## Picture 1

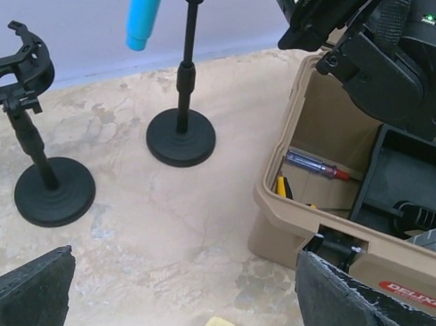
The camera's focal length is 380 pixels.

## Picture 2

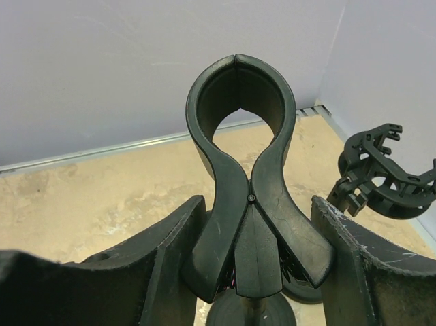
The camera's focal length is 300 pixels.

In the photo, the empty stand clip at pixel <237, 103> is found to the left of the gripper.
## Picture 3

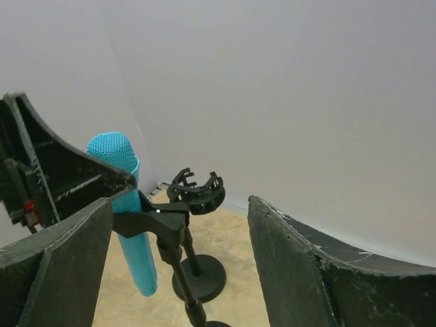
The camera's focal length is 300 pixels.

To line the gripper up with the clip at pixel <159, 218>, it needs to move 2.0 cm to the left.
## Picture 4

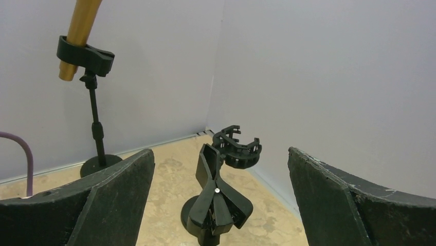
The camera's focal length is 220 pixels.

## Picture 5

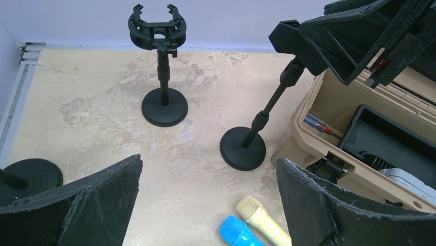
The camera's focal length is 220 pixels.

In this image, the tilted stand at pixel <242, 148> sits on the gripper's right.
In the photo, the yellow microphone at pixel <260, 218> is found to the right of the gripper.
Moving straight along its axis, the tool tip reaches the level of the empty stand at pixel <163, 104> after 30.2 cm.
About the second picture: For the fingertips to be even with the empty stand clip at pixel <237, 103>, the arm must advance 4.1 cm.
